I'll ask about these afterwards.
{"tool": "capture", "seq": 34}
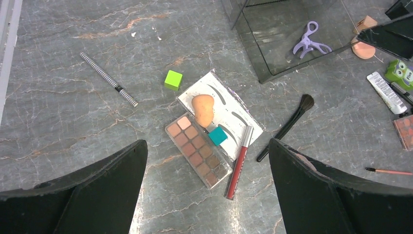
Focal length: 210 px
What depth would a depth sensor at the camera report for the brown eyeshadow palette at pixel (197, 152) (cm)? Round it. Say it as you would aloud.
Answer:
Thirty-six centimetres
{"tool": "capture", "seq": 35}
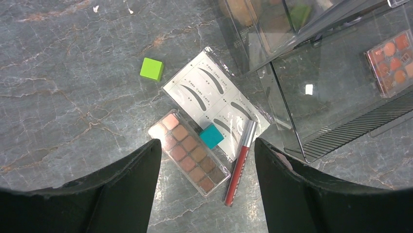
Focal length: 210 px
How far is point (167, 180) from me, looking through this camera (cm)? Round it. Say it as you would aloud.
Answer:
Thirty-one centimetres
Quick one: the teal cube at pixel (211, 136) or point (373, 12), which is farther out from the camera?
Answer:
Point (373, 12)
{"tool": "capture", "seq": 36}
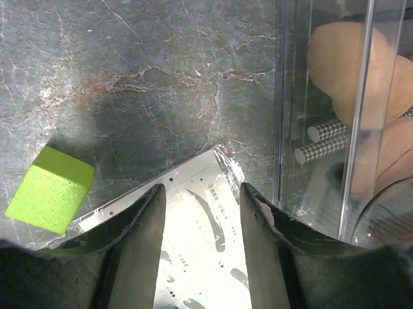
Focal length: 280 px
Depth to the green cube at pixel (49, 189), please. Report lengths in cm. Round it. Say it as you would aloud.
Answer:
Eleven centimetres
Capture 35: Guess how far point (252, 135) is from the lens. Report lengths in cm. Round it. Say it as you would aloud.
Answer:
Thirty-one centimetres
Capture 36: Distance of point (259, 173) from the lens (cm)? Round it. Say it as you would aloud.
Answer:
Seventeen centimetres
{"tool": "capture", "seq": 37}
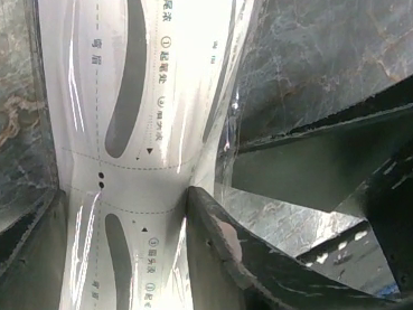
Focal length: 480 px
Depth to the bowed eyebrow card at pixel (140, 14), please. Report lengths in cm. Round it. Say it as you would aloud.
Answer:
Twelve centimetres
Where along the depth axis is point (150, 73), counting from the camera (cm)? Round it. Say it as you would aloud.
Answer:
Twelve centimetres
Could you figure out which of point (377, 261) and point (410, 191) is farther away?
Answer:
Point (377, 261)
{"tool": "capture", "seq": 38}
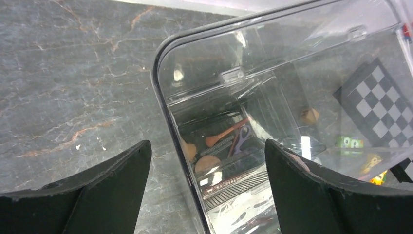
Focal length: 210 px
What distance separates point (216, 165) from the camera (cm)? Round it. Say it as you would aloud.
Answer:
Forty-three centimetres
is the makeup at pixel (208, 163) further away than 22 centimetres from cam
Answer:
Yes
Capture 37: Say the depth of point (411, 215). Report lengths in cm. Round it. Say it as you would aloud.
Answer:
Twenty centimetres
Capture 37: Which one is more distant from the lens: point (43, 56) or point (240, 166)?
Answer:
Point (240, 166)
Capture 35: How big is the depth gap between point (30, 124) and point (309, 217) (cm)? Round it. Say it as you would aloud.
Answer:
Twenty-two centimetres
